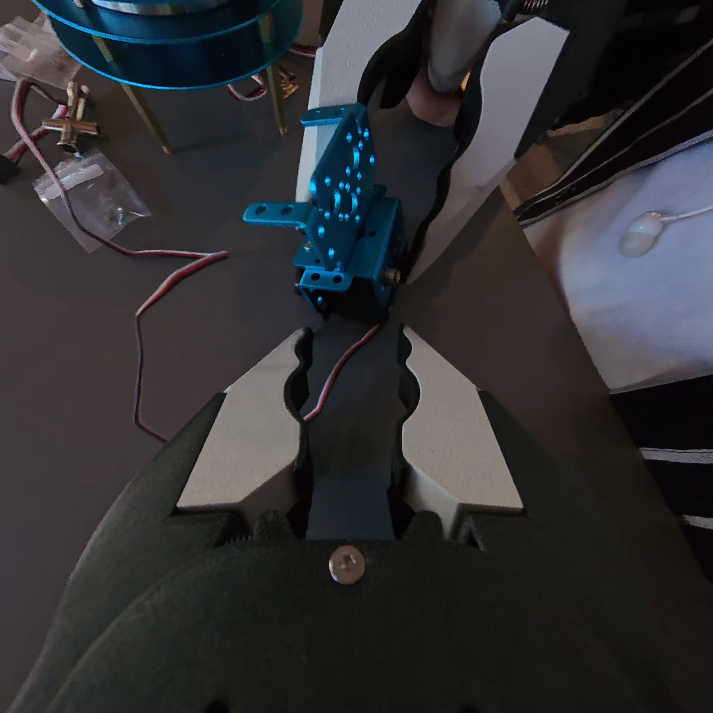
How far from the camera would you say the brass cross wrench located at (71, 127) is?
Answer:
0.172 meters
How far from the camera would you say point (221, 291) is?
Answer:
0.160 meters
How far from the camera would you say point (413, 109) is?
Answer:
0.176 meters
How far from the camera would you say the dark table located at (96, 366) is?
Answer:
0.144 meters
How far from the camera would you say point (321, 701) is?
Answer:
0.038 meters
